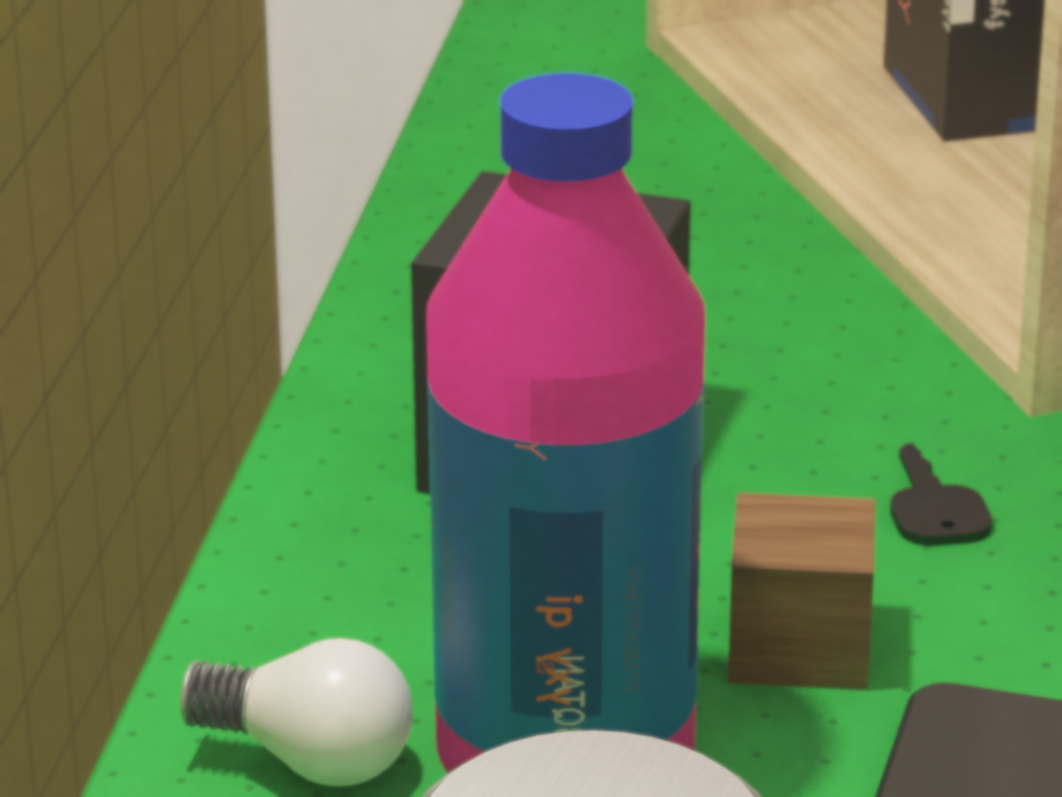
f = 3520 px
(1) what is distance of the key at (936, 506) to the camera
Options: 1.940 m | 0.972 m | 0.487 m
Solution: 0.972 m
(2) What depth would a depth sensor at the camera report for the bottle at (565, 444)?
Options: 0.802 m | 1.262 m
Solution: 0.802 m
(3) Depth of pixel (165, 366) from the viewer?
Options: 2.005 m | 1.294 m
Solution: 1.294 m
